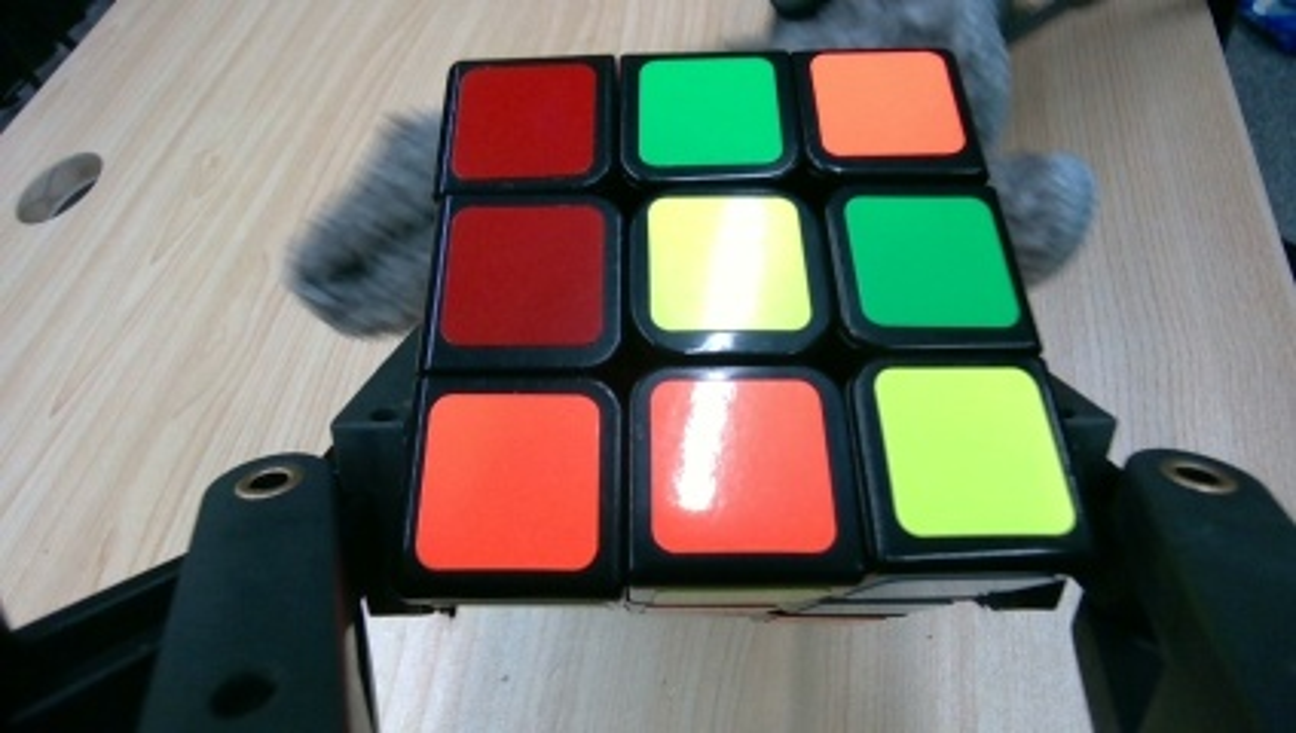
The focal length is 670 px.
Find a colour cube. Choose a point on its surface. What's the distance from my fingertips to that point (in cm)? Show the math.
Where the fingertips would meet: at (707, 378), depth ≈ 11.2 cm
Colour cube: at (741, 429), depth ≈ 6.9 cm
Forward = object depth − fingertip depth = 6.9 − 11.2 = -4.3 cm
Right of the fingertips ≈ 0.0 cm
Down from the fingertips ≈ 0.5 cm
Straight-line distance = √(forward² + right² + down²) = √((-4.3)² + 0.0² + 0.5²) = 4.3 cm
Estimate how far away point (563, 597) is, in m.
0.065
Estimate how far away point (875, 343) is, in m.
0.072
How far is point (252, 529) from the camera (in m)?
0.064
